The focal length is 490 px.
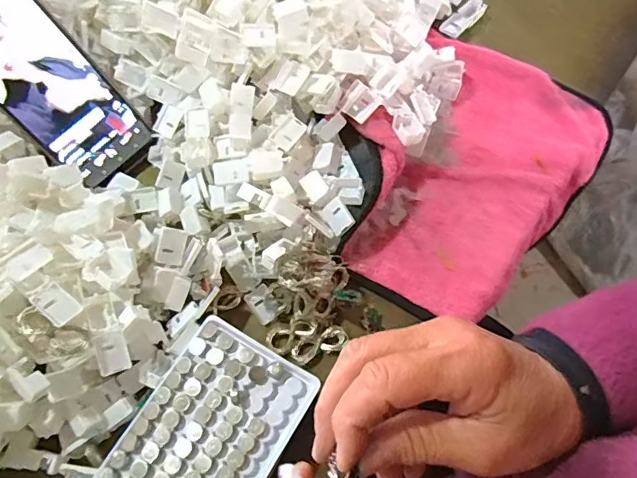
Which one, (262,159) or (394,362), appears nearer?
(394,362)

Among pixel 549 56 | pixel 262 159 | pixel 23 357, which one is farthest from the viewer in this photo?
pixel 549 56

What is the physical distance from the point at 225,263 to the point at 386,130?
170mm

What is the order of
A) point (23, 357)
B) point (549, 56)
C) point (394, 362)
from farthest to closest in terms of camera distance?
point (549, 56) → point (23, 357) → point (394, 362)

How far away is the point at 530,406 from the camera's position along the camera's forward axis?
21.8cm

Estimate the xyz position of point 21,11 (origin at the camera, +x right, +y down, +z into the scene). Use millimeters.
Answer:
(-218, -167, 380)

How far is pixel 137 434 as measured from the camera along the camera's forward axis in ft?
1.046

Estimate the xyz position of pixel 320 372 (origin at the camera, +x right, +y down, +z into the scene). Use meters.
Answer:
(0.002, 0.102, 0.371)

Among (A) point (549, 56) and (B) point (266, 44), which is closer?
(B) point (266, 44)

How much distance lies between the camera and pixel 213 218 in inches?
15.96

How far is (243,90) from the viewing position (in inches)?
16.28

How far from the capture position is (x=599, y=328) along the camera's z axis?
25.9 centimetres

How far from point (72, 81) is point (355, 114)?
226 mm

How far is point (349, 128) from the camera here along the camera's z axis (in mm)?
424

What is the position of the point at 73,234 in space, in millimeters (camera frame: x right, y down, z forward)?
(-170, -3, 349)

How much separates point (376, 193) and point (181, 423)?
0.218m

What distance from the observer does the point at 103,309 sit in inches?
13.35

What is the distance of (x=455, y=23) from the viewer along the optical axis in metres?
0.491

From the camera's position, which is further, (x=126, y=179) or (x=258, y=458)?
(x=126, y=179)

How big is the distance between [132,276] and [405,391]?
0.223 meters

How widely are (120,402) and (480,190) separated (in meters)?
0.327

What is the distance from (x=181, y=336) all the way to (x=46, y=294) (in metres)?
0.090

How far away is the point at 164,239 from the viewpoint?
1.202 ft
